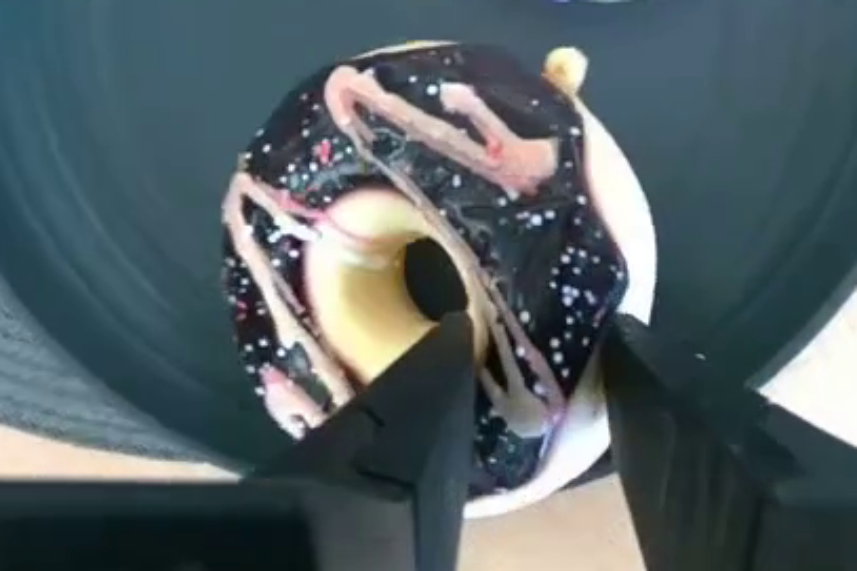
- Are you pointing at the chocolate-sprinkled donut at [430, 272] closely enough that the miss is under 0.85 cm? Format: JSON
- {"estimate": false}
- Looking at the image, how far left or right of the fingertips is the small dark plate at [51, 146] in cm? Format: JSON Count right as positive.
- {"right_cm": -10.1}
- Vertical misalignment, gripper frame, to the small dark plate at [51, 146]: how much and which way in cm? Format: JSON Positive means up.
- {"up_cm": 2.6}
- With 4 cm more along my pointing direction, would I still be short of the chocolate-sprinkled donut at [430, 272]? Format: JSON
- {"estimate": false}
